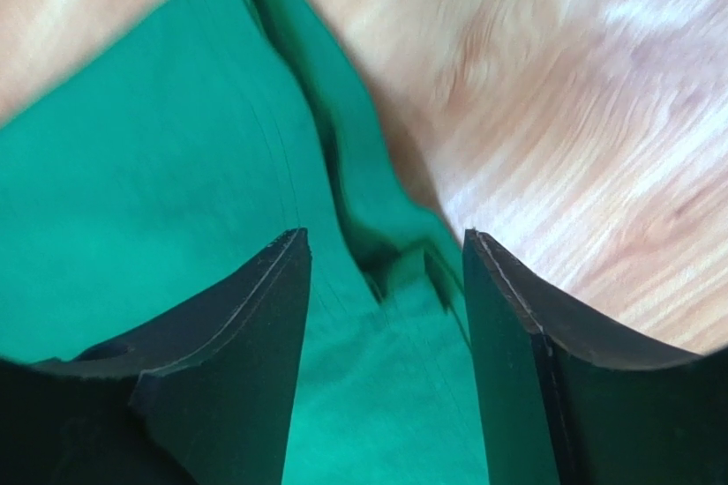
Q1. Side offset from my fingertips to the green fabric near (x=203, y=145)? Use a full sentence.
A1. The arm's lateral step to align the jaws with the green fabric near (x=203, y=145) is 2.5 inches left.

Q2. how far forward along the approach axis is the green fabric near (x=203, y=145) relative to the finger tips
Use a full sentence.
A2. The along-axis distance from the fingertips to the green fabric near (x=203, y=145) works out to 2.1 inches.

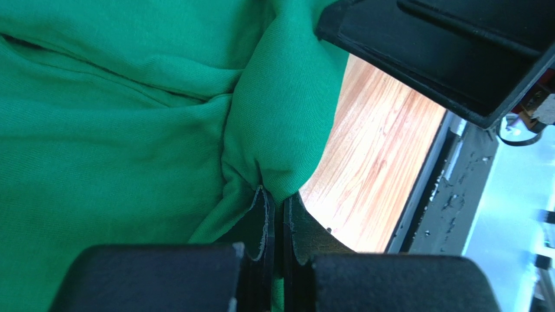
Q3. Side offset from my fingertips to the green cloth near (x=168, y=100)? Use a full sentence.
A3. The arm's lateral step to align the jaws with the green cloth near (x=168, y=100) is 2.1 inches left.

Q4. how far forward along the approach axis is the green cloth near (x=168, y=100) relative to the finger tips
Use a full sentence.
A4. The along-axis distance from the fingertips to the green cloth near (x=168, y=100) works out to 1.1 inches.

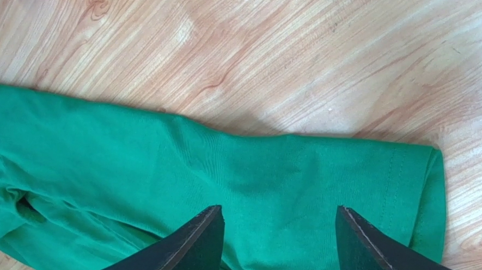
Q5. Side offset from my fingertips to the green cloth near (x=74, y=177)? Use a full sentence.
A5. The arm's lateral step to align the jaws with the green cloth near (x=74, y=177) is 7.8 inches left.

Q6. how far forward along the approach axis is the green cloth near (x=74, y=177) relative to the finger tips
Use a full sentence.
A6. The along-axis distance from the fingertips to the green cloth near (x=74, y=177) works out to 5.1 inches.

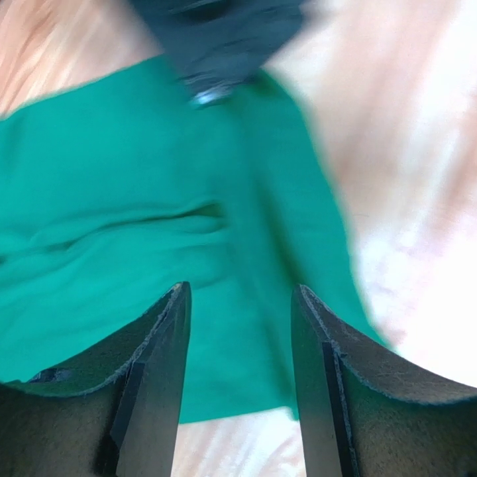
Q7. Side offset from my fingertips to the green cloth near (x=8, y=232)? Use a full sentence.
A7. The arm's lateral step to align the jaws with the green cloth near (x=8, y=232) is 6.0 inches left.

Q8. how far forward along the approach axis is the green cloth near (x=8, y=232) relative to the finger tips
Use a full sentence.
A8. The along-axis distance from the fingertips to the green cloth near (x=8, y=232) works out to 4.0 inches.

